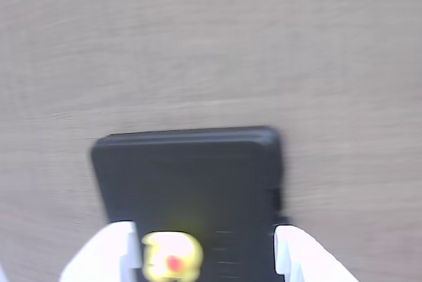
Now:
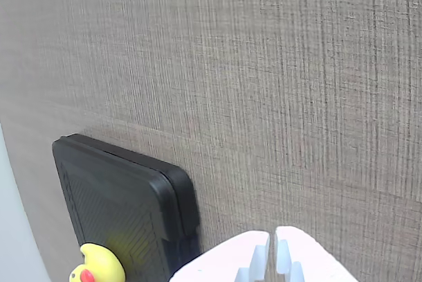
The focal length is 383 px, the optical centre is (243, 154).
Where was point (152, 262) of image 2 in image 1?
[251, 220]
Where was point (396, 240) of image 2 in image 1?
out of view
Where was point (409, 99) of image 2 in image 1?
out of view
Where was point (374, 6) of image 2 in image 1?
out of view
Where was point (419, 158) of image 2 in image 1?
out of view
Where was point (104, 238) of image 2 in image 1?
[174, 225]
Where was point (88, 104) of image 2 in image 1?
[132, 99]
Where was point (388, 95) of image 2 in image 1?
out of view
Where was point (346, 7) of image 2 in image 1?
out of view
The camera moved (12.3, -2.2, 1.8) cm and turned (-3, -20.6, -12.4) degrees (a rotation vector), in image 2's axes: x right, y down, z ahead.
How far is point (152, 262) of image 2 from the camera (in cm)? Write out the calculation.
In image 1: (251, 220)
Lens distortion: too large to triangulate
Estimated depth ≈ 19.0 cm
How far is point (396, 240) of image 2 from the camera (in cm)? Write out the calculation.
In image 1: out of view, so can't triangulate
Estimated depth ≈ 11.9 cm
